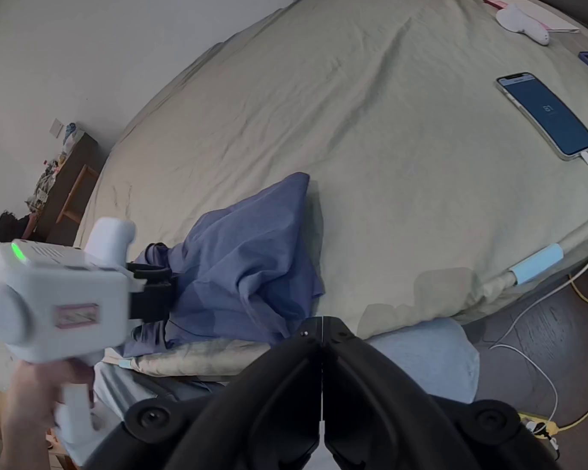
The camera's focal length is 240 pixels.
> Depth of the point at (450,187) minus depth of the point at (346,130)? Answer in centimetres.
-9.0 cm
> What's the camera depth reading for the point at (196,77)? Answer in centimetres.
84.5 cm
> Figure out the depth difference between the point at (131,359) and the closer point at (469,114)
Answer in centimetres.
9.8 cm
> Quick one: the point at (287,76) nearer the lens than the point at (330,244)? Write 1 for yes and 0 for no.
0
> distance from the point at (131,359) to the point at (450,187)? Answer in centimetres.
48.1 cm
